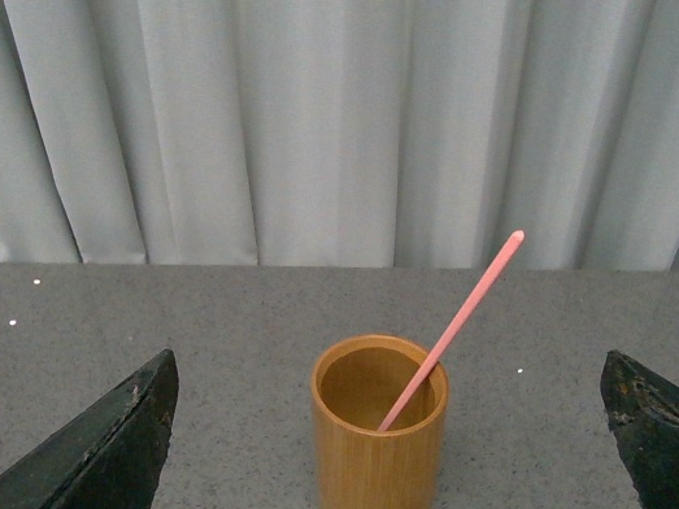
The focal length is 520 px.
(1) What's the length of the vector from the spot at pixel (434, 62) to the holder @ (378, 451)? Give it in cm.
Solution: Estimated: 42.3 centimetres.
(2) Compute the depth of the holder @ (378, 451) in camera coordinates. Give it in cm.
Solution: 28.7 centimetres.
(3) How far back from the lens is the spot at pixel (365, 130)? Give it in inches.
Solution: Roughly 22.0 inches.
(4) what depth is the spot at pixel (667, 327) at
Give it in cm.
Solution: About 55.4 centimetres from the camera.
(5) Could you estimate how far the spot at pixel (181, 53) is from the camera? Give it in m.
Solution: 0.508 metres, roughly.
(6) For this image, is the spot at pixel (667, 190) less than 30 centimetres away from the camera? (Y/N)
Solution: N.
